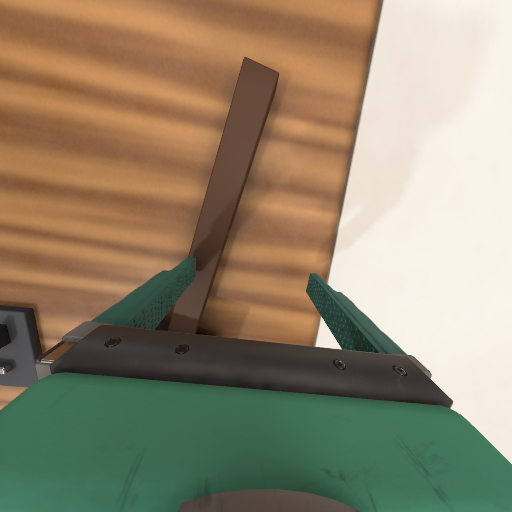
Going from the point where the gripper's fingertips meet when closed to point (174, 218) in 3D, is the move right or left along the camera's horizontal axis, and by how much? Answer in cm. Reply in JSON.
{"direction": "left", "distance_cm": 9.7}

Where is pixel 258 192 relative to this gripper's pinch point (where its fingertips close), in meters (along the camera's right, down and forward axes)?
(0.007, -0.099, 0.012)

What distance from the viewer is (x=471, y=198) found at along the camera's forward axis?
8.62 inches

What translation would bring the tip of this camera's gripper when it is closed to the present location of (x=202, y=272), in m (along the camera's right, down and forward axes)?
(-0.059, -0.003, 0.007)

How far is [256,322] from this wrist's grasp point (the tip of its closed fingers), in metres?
0.095

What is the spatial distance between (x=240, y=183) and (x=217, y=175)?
0.025 m

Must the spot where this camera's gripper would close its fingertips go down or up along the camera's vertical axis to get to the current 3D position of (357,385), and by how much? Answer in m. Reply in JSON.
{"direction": "down", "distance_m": 0.021}

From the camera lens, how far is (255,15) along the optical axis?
0.177 meters

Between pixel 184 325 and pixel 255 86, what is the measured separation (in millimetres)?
270

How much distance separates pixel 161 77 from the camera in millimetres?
187

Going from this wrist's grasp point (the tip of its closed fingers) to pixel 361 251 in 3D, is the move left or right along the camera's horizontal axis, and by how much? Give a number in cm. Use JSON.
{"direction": "right", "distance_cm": 13.9}

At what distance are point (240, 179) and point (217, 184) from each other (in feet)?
0.081

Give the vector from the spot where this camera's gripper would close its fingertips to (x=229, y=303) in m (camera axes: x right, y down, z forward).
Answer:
(-0.034, 0.045, 0.049)

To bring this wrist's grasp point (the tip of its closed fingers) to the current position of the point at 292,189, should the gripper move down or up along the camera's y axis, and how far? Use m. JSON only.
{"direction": "up", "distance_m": 0.103}

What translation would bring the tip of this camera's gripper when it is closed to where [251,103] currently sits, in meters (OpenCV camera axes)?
(-0.001, -0.167, -0.036)

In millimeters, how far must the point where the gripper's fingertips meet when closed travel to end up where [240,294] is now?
58

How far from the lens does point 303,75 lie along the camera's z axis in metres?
0.190

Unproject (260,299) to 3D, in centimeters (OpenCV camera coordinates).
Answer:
(0.6, 6.1, 25.5)

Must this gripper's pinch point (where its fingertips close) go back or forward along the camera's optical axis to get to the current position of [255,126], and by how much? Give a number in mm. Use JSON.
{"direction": "back", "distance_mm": 31}

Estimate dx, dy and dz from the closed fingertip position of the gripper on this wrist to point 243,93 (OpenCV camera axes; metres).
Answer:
(-0.008, -0.174, -0.038)
